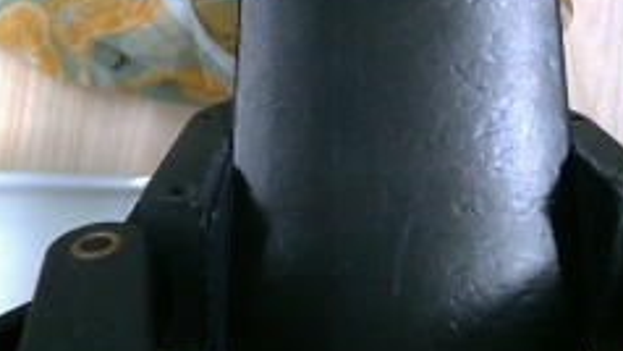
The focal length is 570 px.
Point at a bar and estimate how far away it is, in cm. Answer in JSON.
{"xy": [396, 119], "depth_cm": 8.1}
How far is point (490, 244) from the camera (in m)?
0.076
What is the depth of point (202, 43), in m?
0.174
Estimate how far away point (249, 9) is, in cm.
8.8
